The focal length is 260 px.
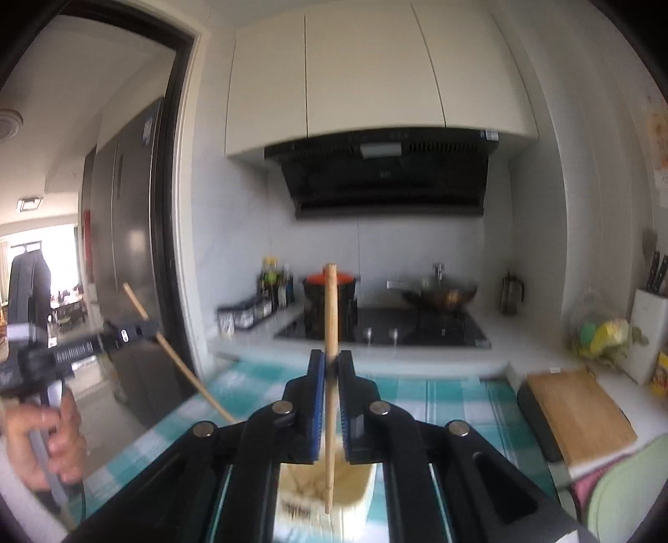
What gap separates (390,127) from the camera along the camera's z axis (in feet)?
2.429

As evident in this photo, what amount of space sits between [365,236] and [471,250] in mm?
521

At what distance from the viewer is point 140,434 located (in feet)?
3.791

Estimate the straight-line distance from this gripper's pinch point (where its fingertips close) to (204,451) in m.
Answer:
0.082

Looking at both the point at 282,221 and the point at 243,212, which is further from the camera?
the point at 282,221

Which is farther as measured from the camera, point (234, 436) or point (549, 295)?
point (549, 295)

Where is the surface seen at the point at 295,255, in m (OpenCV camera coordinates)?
(-0.176, -0.173, 1.328)

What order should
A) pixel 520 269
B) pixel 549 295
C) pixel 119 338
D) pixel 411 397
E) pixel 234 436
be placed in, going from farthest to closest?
pixel 520 269, pixel 549 295, pixel 411 397, pixel 119 338, pixel 234 436

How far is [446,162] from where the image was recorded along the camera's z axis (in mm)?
860

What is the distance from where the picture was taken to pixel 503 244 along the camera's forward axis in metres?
1.010

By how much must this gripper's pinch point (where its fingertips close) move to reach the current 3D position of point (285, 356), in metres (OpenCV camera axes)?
(-0.140, 0.174, 0.653)

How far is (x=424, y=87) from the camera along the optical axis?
655mm

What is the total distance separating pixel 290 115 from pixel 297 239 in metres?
0.643

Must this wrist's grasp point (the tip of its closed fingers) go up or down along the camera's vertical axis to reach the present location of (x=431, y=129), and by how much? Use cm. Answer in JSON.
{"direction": "up", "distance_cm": 58.1}

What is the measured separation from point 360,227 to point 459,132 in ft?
2.147

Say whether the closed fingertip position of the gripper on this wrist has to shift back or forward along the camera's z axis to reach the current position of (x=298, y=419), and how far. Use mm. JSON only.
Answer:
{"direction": "back", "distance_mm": 52}

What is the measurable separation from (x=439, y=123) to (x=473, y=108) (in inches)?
6.26

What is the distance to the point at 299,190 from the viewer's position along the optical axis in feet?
3.573

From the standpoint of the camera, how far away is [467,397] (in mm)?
550

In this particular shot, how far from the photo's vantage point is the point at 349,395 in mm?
88

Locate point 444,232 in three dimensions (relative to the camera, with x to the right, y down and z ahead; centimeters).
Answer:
(53.3, -26.1, 109.5)

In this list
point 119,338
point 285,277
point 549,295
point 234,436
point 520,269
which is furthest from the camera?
point 285,277

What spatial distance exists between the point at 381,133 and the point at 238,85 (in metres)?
0.704

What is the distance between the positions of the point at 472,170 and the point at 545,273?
1.620ft

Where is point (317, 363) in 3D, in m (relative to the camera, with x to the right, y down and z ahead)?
(-0.005, 0.033, 0.111)

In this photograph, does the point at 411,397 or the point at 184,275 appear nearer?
the point at 411,397

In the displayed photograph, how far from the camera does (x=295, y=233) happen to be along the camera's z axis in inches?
51.34
